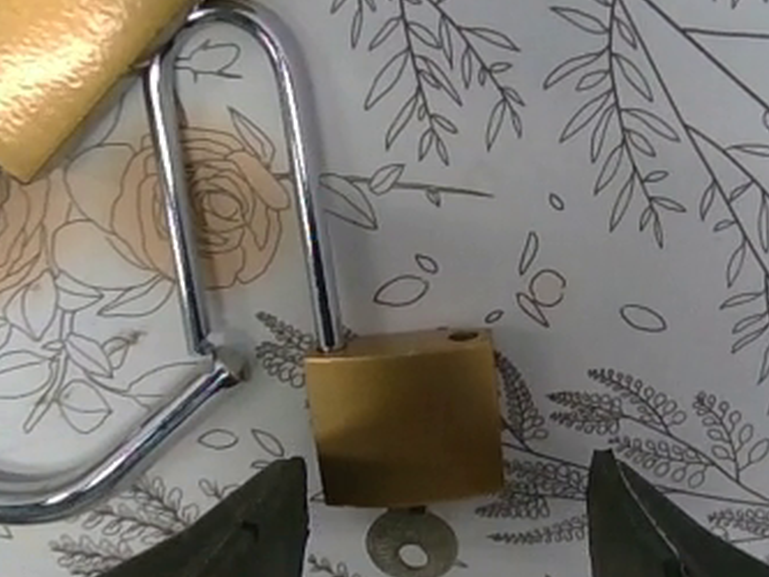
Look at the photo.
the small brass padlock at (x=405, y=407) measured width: 0.03 m.
